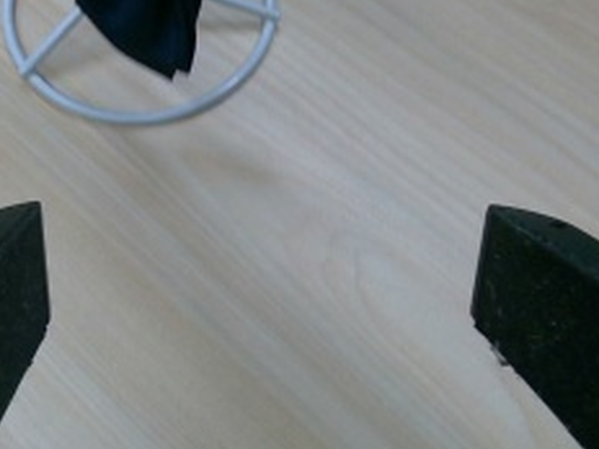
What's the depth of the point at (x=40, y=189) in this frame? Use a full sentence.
From the viewpoint of this photo, the point at (x=40, y=189) is 235 mm away.
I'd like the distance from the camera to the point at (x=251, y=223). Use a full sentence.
The estimated depth of the point at (x=251, y=223) from the camera is 244 mm.
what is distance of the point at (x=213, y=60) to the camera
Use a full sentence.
The point at (x=213, y=60) sits 262 mm from the camera.
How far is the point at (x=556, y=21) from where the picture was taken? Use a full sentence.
In this image, the depth of the point at (x=556, y=21) is roughly 294 mm.
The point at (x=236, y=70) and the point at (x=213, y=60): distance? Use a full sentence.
The point at (x=213, y=60) lies at a distance from the point at (x=236, y=70) of about 13 mm.
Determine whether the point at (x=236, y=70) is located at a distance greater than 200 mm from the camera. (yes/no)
yes
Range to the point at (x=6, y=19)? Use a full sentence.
The camera is separated from the point at (x=6, y=19) by 251 mm.
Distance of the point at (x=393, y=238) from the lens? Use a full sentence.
The point at (x=393, y=238) appears at a camera distance of 252 mm.
